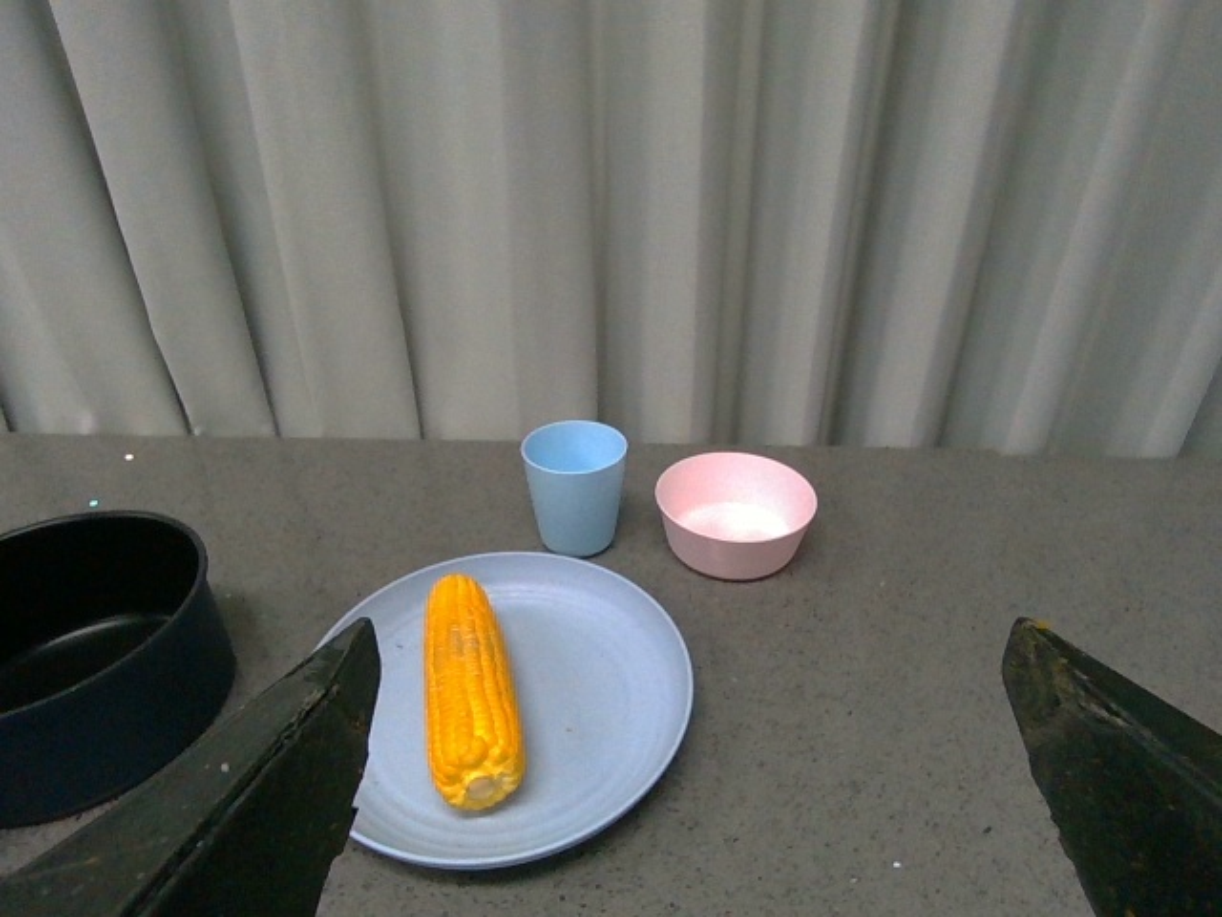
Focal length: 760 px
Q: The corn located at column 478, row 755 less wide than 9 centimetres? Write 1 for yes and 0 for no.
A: 1
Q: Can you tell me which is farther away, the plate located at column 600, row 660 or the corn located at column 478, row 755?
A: the plate
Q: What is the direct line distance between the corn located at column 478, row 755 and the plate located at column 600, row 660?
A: 12.6 centimetres
